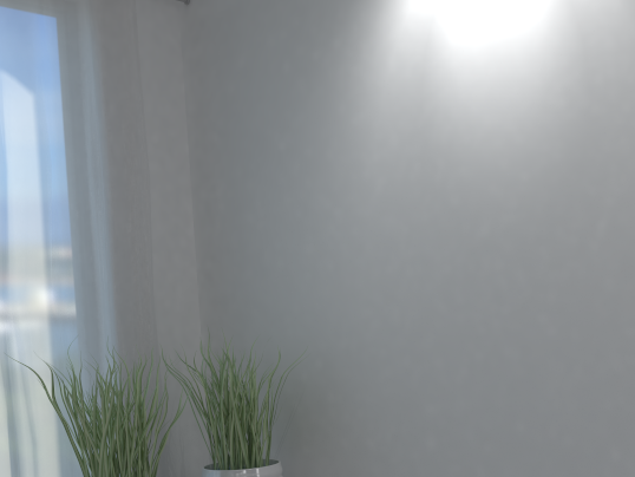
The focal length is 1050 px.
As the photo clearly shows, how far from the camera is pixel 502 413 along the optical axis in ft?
14.5

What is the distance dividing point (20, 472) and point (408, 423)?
69.7 inches

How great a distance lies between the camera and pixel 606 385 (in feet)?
13.5

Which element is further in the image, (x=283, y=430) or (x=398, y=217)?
(x=283, y=430)

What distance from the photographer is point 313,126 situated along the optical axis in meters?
5.15

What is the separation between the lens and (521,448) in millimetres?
4352

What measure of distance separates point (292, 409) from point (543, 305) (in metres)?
1.52

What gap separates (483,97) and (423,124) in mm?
326

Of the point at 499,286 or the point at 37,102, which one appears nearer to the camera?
the point at 499,286

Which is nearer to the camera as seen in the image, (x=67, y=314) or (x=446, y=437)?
(x=446, y=437)

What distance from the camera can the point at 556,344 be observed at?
4254 mm

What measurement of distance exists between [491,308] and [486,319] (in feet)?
0.17

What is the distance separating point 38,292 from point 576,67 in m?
2.57

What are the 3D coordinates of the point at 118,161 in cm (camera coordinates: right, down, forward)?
(-99, -38, 529)

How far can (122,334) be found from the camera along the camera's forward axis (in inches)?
205

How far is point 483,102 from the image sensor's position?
4.51 meters

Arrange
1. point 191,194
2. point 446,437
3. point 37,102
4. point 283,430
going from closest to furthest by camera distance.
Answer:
point 446,437
point 37,102
point 283,430
point 191,194

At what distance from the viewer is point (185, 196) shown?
5.69 m

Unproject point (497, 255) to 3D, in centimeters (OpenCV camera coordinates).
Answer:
(77, 7, 445)

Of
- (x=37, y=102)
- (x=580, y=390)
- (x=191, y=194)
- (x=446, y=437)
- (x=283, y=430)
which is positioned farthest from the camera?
(x=191, y=194)

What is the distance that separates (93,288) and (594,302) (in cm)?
235

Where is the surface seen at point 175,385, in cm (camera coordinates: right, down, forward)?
(-75, 77, 549)

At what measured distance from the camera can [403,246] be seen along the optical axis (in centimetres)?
478
